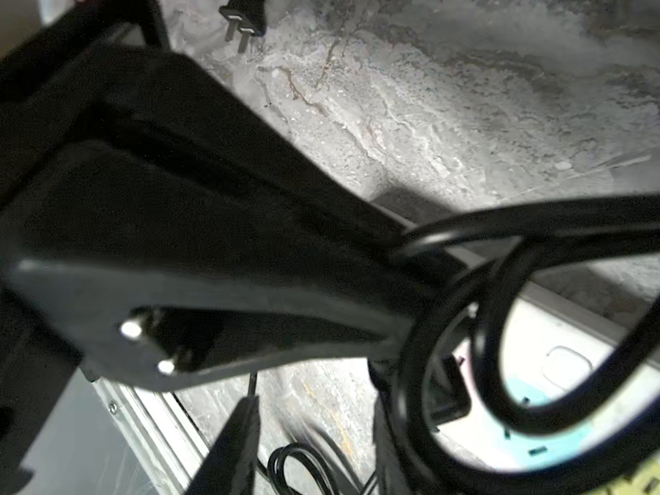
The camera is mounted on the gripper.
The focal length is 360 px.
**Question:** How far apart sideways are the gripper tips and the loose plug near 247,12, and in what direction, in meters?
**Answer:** 0.047 m to the left

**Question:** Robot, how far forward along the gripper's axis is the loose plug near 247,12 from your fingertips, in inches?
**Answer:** approximately 7.6 in

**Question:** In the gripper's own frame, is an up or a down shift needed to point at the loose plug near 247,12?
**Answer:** up

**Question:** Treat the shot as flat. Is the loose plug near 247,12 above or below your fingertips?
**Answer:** above

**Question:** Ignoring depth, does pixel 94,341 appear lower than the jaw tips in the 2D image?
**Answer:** no

